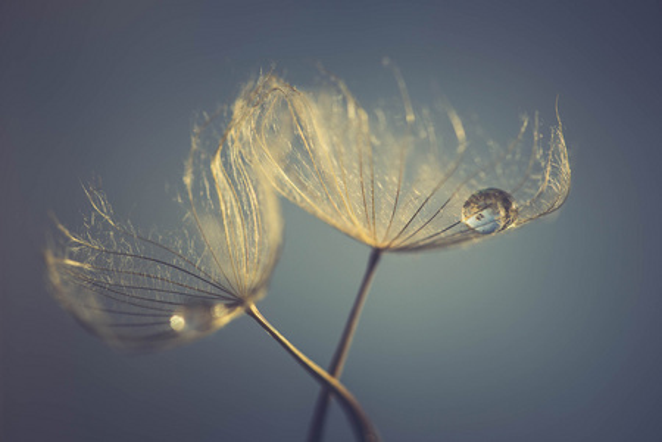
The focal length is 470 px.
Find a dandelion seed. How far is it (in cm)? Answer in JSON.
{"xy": [399, 165], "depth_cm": 2.7}
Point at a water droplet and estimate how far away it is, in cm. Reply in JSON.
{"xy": [489, 211], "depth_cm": 2.4}
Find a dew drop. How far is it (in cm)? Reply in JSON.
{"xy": [199, 317], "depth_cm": 2.5}
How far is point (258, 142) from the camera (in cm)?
2.9
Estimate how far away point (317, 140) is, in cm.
2.8
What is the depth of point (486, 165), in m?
0.027
